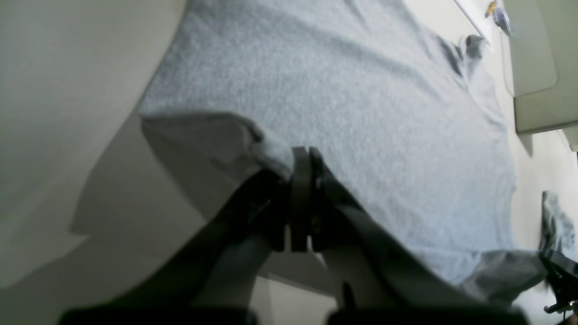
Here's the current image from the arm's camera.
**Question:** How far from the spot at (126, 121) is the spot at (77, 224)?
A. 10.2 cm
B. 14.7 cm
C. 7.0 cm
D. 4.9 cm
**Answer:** C

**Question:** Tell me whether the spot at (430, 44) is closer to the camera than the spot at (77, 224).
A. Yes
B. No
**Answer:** B

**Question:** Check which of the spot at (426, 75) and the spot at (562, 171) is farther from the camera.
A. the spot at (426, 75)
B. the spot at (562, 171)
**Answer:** B

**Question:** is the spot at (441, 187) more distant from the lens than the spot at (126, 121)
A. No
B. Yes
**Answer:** B

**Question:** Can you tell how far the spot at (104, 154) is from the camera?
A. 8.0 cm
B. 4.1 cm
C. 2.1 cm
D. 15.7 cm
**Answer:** D

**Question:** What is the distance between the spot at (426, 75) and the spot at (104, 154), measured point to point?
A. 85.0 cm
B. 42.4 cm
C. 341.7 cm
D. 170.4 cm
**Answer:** B

